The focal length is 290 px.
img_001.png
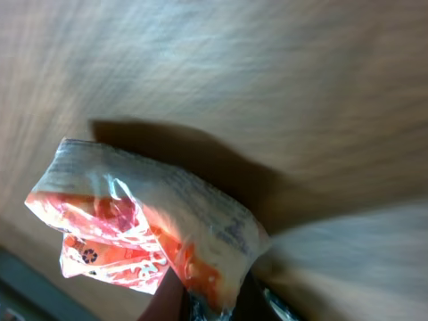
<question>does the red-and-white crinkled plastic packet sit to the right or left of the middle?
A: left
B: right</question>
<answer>A: left</answer>
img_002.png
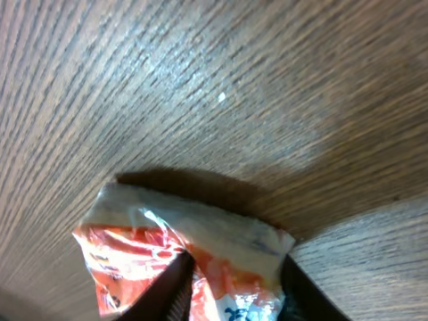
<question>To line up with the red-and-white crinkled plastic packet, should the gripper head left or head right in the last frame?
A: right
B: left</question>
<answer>B: left</answer>
